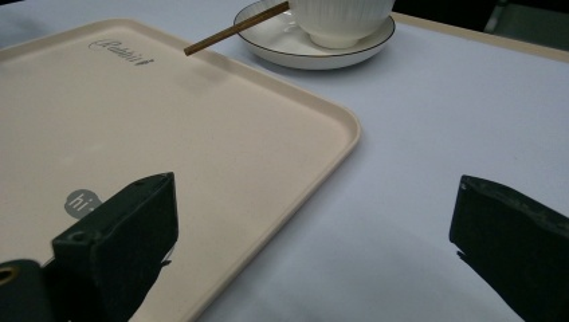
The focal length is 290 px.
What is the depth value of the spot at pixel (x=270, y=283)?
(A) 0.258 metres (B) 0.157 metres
B
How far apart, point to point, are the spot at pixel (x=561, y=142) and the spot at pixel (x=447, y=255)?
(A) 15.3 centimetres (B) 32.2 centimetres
A
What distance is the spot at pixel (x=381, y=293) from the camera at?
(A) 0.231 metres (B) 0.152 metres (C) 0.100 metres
B
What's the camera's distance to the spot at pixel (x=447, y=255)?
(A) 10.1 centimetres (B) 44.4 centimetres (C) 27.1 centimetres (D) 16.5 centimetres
D
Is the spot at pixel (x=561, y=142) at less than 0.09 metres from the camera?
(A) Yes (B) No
B
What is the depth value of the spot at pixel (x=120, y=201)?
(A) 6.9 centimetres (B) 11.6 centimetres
A
